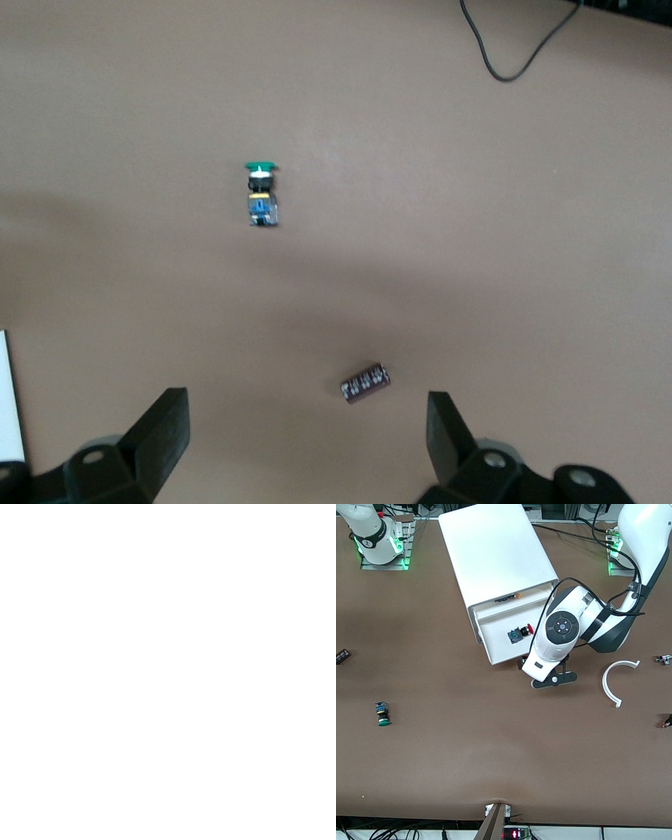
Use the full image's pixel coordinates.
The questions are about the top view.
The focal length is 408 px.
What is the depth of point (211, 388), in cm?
56.7
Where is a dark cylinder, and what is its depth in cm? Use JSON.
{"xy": [363, 384], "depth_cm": 53.9}
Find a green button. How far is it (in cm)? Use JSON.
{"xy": [261, 195], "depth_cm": 49.4}
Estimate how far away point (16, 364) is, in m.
0.573
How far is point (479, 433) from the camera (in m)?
0.561
